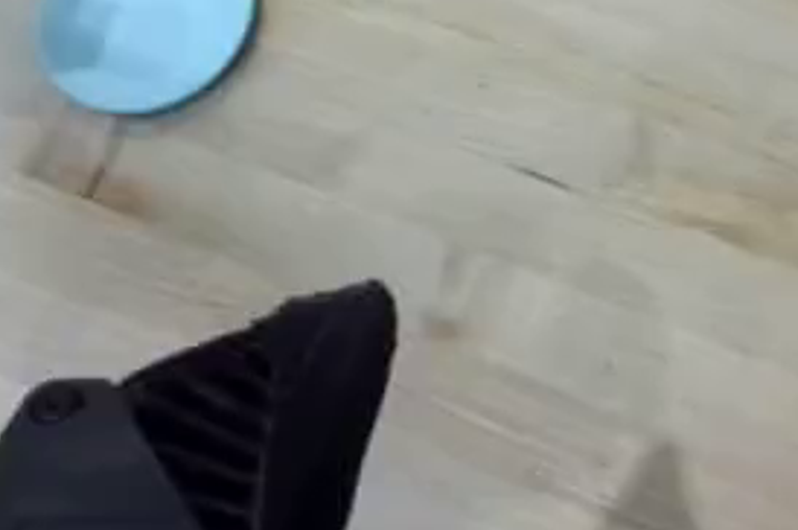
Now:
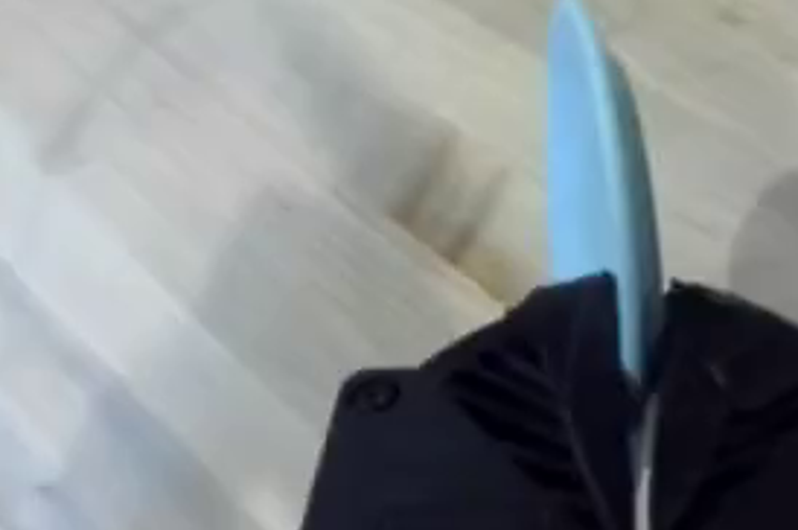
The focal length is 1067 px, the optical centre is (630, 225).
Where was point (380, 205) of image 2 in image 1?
[10, 166]
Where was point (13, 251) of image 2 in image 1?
out of view
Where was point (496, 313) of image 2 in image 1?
[131, 228]
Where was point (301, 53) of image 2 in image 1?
out of view
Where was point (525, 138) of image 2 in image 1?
[138, 92]
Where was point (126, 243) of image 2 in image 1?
out of view
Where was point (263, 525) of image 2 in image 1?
out of view
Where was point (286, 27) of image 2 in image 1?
out of view
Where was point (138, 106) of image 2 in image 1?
out of view
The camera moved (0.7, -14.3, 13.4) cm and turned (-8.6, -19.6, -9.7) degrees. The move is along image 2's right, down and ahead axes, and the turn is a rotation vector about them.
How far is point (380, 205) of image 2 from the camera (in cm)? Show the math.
In image 1: (10, 166)
Lens distortion: small
Without the rotation = (10, 166) rotated by (8.6, 19.6, 9.7) degrees = (450, -46)
Parallax in y = -46 - 205 = -251 px
Pixels from centre = -46 - 225 = -271 px
Depth = (focal length · move down - pixels from centre · move ahead) / parallax = (1067 · (-14.3) - (-271) · 13.4) / (-251) = (-15258.1 - (-3631.4)) / (-251) = -11626.7 / (-251) = 46.3 cm
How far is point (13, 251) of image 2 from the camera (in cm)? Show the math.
In image 1: out of view, so can't triangulate
Estimated depth ≈ 53.7 cm
